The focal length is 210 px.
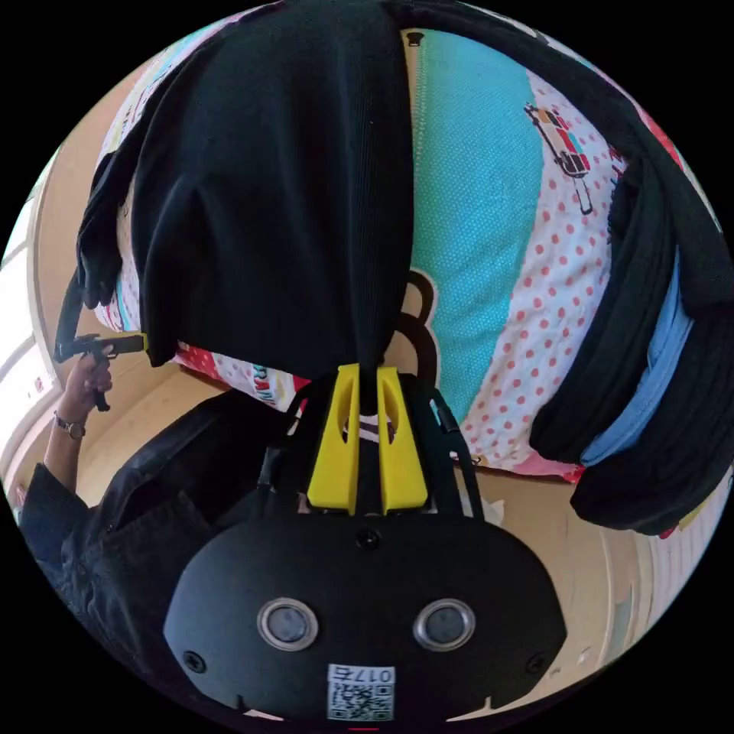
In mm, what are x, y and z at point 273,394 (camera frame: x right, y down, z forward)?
(-111, 23, 237)

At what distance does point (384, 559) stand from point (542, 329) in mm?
185

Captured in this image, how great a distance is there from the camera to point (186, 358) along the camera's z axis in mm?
260

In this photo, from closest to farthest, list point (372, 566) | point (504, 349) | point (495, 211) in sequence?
point (372, 566)
point (495, 211)
point (504, 349)

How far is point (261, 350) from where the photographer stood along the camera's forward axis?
0.624ft

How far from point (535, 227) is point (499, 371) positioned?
0.390 ft

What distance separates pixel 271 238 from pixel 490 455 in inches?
11.43

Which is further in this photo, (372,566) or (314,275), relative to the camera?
(314,275)

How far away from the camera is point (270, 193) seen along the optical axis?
0.387 ft

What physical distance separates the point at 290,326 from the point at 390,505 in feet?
0.504

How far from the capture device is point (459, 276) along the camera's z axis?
0.133m

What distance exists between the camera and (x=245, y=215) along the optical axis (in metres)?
0.129

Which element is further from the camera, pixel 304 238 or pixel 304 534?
pixel 304 238

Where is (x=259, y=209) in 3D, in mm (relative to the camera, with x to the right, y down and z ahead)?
(-85, -131, 126)

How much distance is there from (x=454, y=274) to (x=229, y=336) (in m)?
0.216

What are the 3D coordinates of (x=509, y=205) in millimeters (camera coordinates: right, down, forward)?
(99, -118, 100)

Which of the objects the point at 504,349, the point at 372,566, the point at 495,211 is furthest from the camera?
the point at 504,349

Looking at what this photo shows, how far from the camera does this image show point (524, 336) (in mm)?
142

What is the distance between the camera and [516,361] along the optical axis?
0.502 feet

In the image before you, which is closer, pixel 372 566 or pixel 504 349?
pixel 372 566

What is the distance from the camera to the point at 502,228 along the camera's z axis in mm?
110

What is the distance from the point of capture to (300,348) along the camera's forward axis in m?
0.177

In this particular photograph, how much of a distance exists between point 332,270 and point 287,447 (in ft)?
0.385
